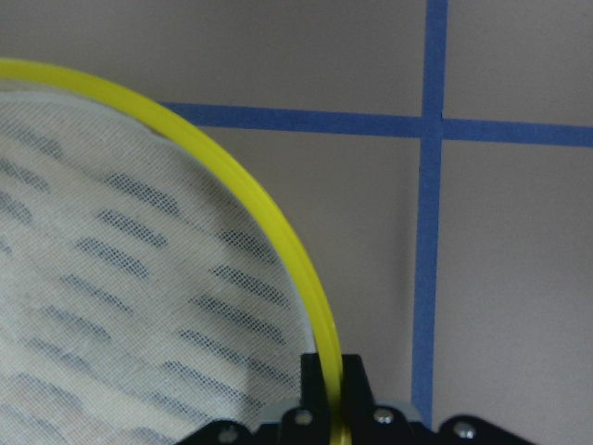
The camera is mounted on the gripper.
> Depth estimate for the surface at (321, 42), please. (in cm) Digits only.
19.3
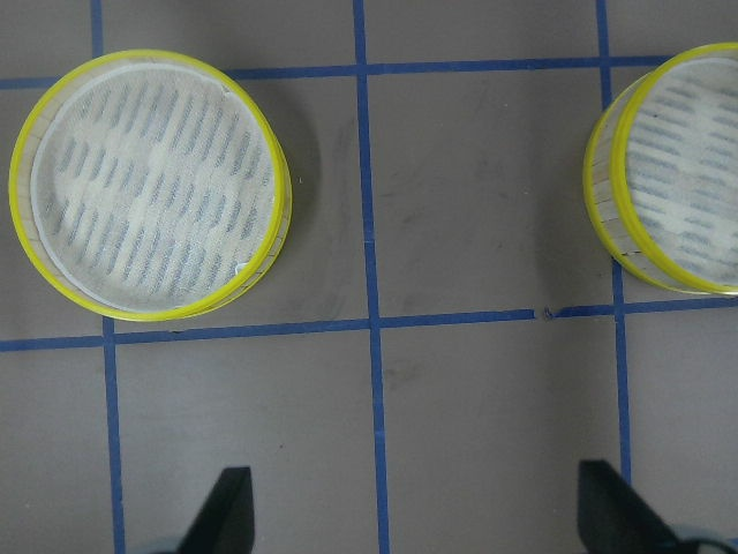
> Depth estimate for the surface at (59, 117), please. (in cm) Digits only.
43.8
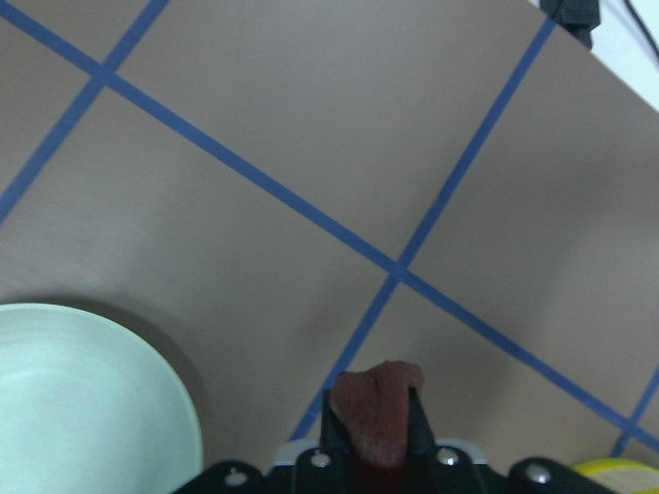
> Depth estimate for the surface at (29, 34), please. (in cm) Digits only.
29.8
